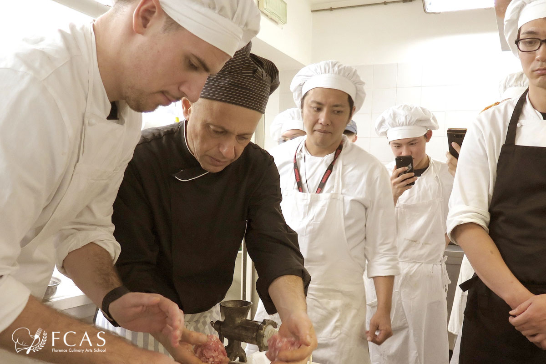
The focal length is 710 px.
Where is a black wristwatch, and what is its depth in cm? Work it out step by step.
Position in the image: (109, 300)
Edges: (106, 319), (119, 286)
Size in pixels = √((119 - 106)² + (319 - 286)²) = 35 px
Actual size ≈ 7.8 cm
Depth = focal length × actual size / size in pixels = 710 × 7.8 / 35 = 158.2 cm
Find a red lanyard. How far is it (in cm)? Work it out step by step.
Position in the image: (325, 173)
Edges: (295, 183), (342, 148)
Size in pixels = √((342 - 295)² + (183 - 148)²) = 59 px
Actual size ≈ 19.2 cm
Depth = focal length × actual size / size in pixels = 710 × 19.2 / 59 = 231.1 cm
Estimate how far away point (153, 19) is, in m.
1.440
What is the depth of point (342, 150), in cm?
238.1
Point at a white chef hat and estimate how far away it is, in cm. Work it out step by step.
Position in the image: (328, 81)
Edges: (292, 79), (364, 83)
Size in pixels = √((364 - 292)² + (83 - 79)²) = 72 px
Actual size ≈ 24.6 cm
Depth = focal length × actual size / size in pixels = 710 × 24.6 / 72 = 242.6 cm
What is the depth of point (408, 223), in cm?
298.8
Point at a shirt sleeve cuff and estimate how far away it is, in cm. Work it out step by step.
Position in the image: (83, 241)
Edges: (55, 249), (118, 242)
Size in pixels = √((118 - 55)² + (249 - 242)²) = 63 px
Actual size ≈ 14.5 cm
Depth = focal length × actual size / size in pixels = 710 × 14.5 / 63 = 163.4 cm
